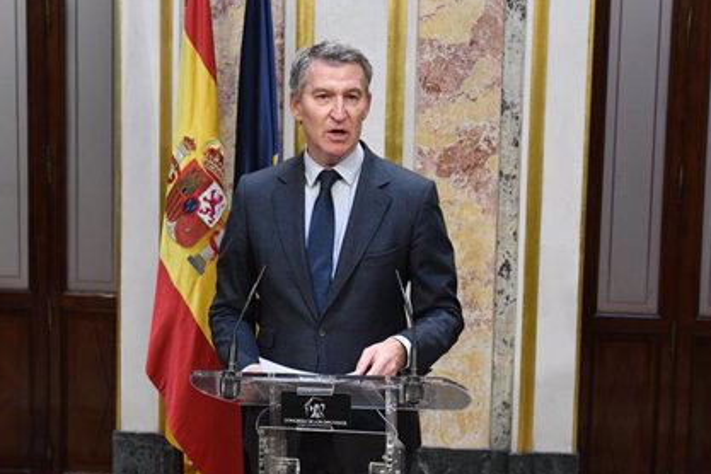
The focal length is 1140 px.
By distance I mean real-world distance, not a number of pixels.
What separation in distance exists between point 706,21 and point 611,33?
326mm

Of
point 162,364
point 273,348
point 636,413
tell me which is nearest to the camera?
point 273,348

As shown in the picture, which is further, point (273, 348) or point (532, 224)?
point (532, 224)

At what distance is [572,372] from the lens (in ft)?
12.1

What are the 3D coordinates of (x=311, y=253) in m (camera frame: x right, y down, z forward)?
(-0.09, 0.03, 2.44)

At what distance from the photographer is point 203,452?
3375 millimetres

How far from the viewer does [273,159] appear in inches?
134

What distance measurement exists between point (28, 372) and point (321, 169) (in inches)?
87.3

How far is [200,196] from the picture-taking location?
3407 millimetres

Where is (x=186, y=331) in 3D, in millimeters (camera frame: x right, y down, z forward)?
(-501, 281, 3381)

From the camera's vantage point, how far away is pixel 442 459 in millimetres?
3707

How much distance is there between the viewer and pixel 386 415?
1949mm

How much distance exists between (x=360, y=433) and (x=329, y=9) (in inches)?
77.1

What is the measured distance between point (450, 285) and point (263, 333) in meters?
0.42

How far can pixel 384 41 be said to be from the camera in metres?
3.61

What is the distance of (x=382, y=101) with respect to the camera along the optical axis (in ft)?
11.9

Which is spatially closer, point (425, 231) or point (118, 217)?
point (425, 231)

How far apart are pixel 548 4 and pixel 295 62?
4.48 ft

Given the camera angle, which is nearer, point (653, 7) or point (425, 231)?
point (425, 231)

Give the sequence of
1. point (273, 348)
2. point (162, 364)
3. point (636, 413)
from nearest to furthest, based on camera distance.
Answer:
point (273, 348) < point (162, 364) < point (636, 413)

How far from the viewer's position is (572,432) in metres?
3.71

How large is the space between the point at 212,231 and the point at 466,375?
95cm

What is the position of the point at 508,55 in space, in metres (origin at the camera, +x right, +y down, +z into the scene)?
(0.48, -0.57, 3.61)
